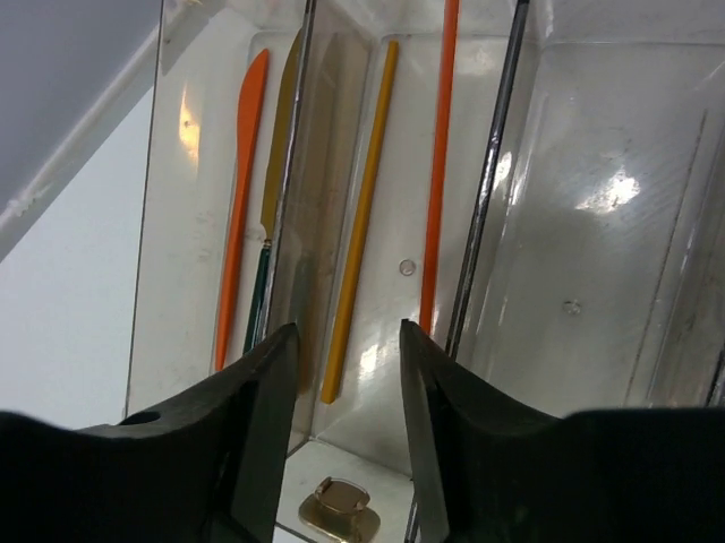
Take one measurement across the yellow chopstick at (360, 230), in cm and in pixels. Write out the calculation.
True size ≈ 19.0 cm
Opposite edges: (328, 403), (395, 41)
Size in pixels = √((395 − 328)² + (403 − 41)²) = 368 px
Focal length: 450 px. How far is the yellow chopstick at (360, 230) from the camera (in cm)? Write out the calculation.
Distance = focal length × true size / size in pixels = 450 × 19.0 / 368 = 23.2 cm
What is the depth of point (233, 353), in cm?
27.2
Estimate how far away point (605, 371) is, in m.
0.194
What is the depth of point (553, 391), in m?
0.203
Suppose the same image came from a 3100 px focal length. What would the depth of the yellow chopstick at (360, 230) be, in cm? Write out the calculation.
Distance = focal length × true size / size in pixels = 3100 × 19.0 / 368 = 160.1 cm
